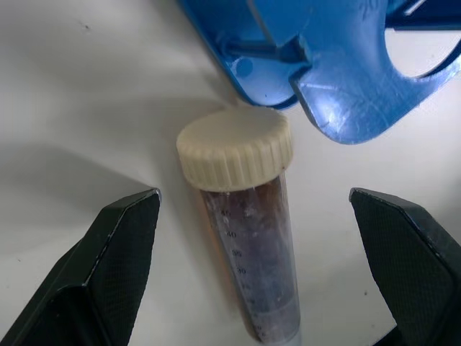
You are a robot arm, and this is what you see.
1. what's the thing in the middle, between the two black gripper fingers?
a plastic tube with a screw cap
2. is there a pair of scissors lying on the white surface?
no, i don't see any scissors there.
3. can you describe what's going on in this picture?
a clear, marked tube with a cream screw cap sits on a whitish surface, between two black gripper fingers. above it is a shiny blue plastic object with a curved cutout, partly out of frame.
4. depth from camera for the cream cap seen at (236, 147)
Depth: 3 inches.
